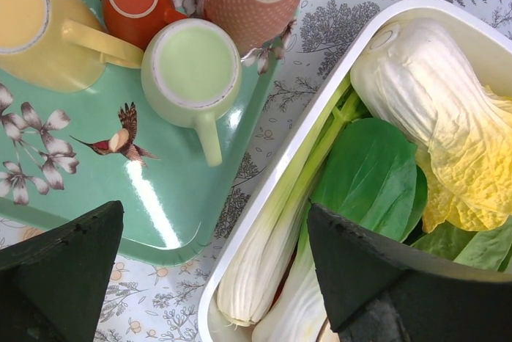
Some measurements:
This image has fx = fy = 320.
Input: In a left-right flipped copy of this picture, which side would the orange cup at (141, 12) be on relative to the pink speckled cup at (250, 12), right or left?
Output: Right.
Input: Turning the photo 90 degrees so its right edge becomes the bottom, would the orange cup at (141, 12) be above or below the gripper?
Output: Above.
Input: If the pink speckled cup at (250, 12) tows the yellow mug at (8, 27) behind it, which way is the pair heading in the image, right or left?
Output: Right.
